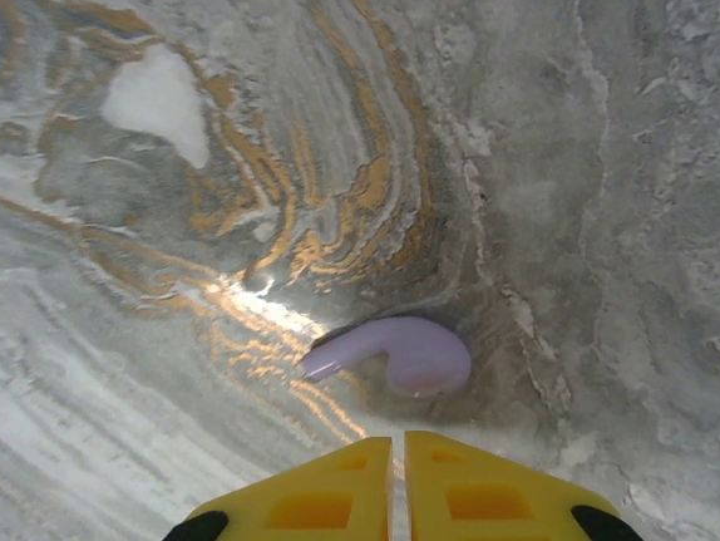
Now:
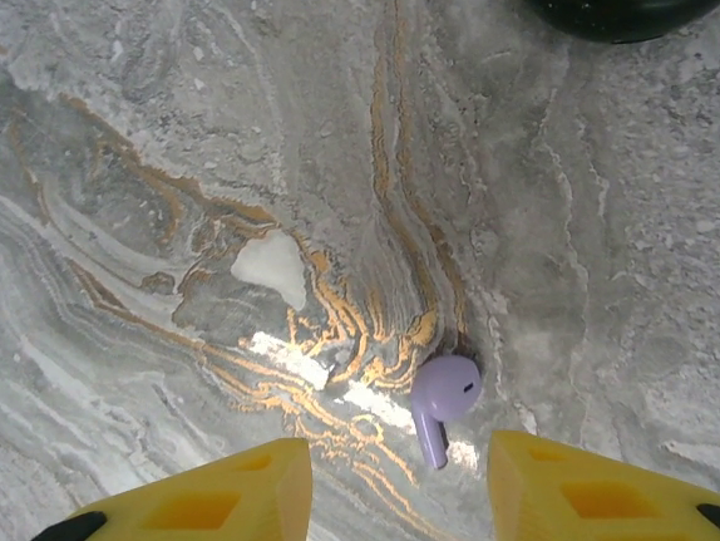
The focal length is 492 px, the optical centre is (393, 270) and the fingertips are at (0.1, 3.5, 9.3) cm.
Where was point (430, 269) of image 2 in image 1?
[378, 92]
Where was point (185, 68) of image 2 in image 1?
out of view
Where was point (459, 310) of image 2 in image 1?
[422, 154]
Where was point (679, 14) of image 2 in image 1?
out of view
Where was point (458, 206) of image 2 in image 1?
out of view
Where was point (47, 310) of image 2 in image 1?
out of view
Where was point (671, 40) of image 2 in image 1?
out of view
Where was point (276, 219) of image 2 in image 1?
[155, 28]
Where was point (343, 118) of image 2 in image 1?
out of view
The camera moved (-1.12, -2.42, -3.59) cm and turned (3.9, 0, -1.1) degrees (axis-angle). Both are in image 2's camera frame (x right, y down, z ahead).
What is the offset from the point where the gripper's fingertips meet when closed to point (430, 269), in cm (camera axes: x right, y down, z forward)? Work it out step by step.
Same point in image 1: (378, 92)
Lens distortion: small
Without the rotation = (378, 92) rotated by (-3.9, 0, 1.1) degrees = (381, 129)
Disparity in y = 129 − 269 = -140 px
Pixels from centre = 129 − 270 = -141 px
Depth = (focal length × move down − pixels from centre × move ahead) ÷ disparity = (492 × (-2.42) − (-141) × (-3.59)) ÷ (-140) = (-1190.64 − 506.19) ÷ (-140) = -1696.83 ÷ (-140) = 12.1 cm
Right of the camera = (x − centre x) × depth ÷ focal length = (430 − 393) × 12.1 ÷ 492 = 0.9 cm
Down from the camera = (y − centre y) × depth ÷ focal length = (269 − 270) × 12.1 ÷ 492 = 0.0 cm
From the fingertips = (right, down, depth) − fingertips = (0.9, 0.0, 12.1) − (0.1, 3.5, 9.3) = (0.8, -3.5, 2.8) cm
Between the fingers? no
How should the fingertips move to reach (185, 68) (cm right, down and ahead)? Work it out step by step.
Same point in image 1: out of view, so can't triangulate
Depth by eye ≈ 11.7 cm
Right of the camera = (x − centre x) × depth ÷ focal length = (185 − 393) × 11.7 ÷ 492 = -4.9 cm
Down from the camera = (y − centre y) × depth ÷ focal length = (68 − 270) × 11.7 ÷ 492 = -4.8 cm
From the fingertips = (right, down, depth) − fingertips = (-4.9, -4.8, 11.7) − (0.1, 3.5, 9.3) = (-5.0, -8.3, 2.4) cm
Between the fingers? no
